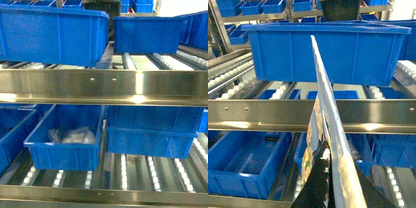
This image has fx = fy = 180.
* **the surface at 271,186 camera depth:** 33 in
* **the surface at 344,62 camera depth:** 21 in
* **the surface at 282,190 camera depth:** 32 in
* **the surface at 213,82 camera depth:** 31 in
* **the surface at 318,158 camera depth:** 3 in
